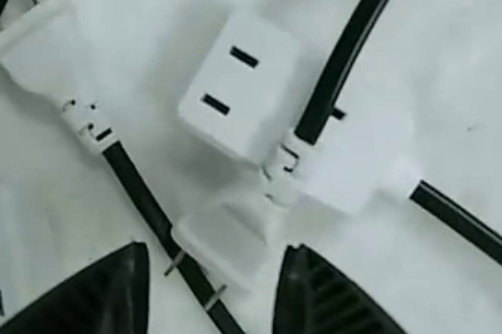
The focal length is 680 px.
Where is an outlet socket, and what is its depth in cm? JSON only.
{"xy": [231, 84], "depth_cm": 15.2}
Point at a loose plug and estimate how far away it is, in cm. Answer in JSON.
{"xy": [222, 246], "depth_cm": 16.3}
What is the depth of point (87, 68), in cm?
18.0
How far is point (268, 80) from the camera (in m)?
0.15
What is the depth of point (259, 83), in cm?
15.0
